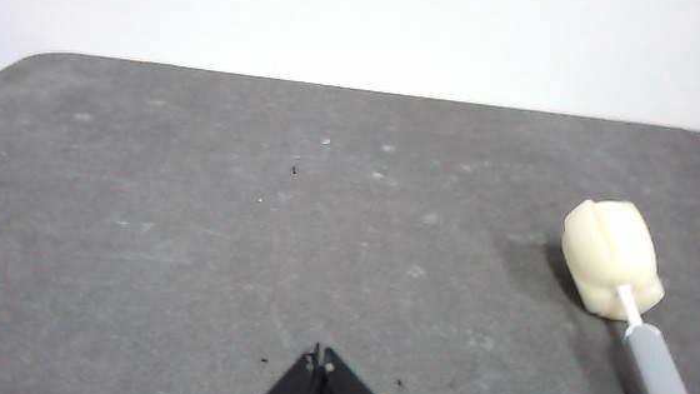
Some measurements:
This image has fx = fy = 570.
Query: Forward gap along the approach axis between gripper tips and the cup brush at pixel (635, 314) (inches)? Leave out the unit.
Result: 7.6
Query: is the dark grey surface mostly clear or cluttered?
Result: mostly clear
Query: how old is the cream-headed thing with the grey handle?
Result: Can't tell its age from the photo.
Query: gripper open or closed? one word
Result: closed
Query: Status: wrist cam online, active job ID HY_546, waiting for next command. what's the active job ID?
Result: The active job ID is HY_546.
